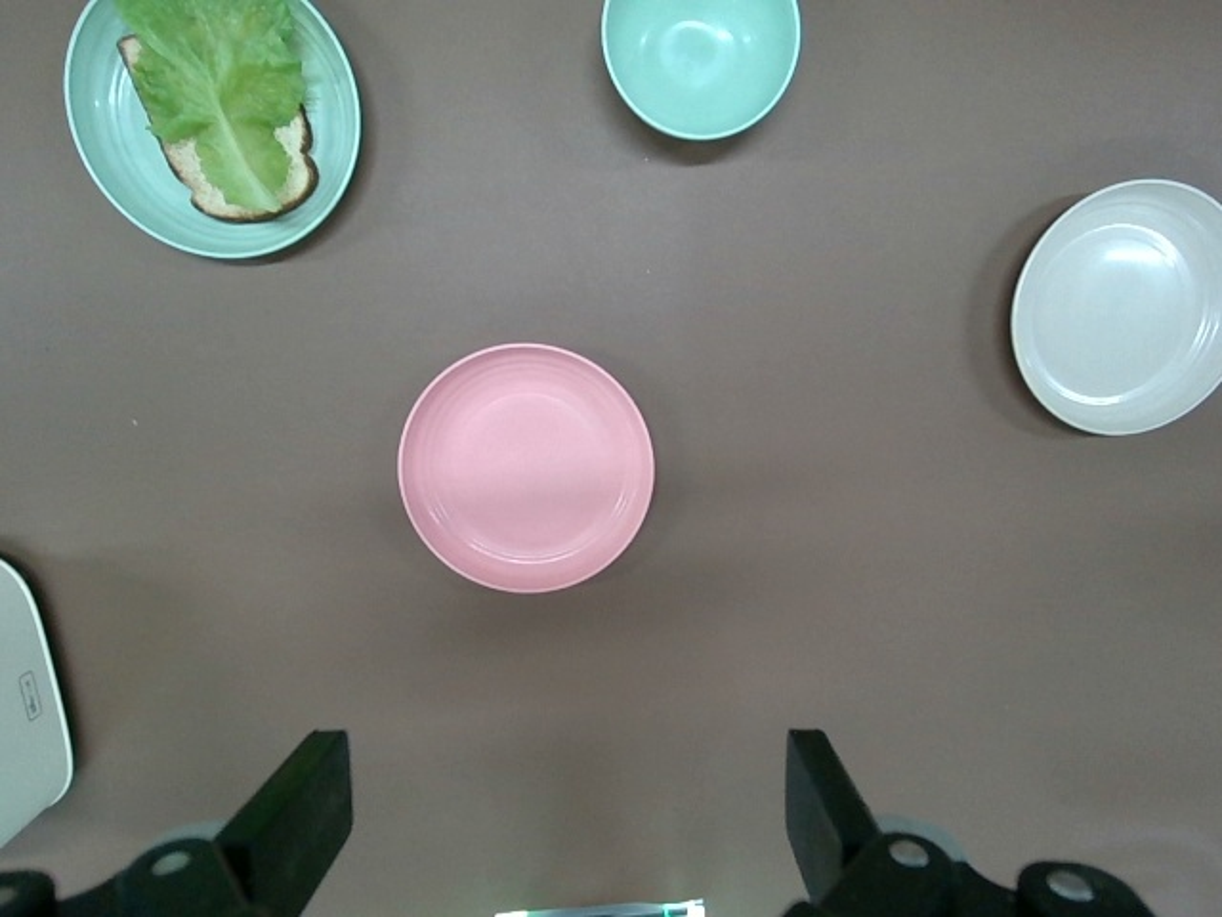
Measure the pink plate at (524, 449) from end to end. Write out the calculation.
Actual size ≈ 19.7 cm
Opposite edges: (400, 468), (653, 468)
Size in pixels = 653 − 400 = 253 px
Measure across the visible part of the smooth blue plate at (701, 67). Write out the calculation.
Actual size ≈ 12.6 cm
Opposite edges: (610, 69), (793, 69)
Size in pixels = 793 − 610 = 183 px
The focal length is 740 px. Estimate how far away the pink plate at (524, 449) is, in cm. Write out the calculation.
Depth = focal length × actual size ÷ size in pixels = 740 × 19.7 ÷ 253 = 57.6 cm
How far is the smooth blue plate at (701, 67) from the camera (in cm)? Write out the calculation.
Depth = focal length × actual size ÷ size in pixels = 740 × 12.6 ÷ 183 = 51.0 cm
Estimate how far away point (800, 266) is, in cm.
57.8
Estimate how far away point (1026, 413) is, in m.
0.610
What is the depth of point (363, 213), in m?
0.555
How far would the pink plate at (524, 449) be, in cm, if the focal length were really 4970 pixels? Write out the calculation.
Depth = focal length × actual size ÷ size in pixels = 4970 × 19.7 ÷ 253 = 387.0 cm
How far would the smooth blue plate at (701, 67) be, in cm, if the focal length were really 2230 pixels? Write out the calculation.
Depth = focal length × actual size ÷ size in pixels = 2230 × 12.6 ÷ 183 = 153.5 cm
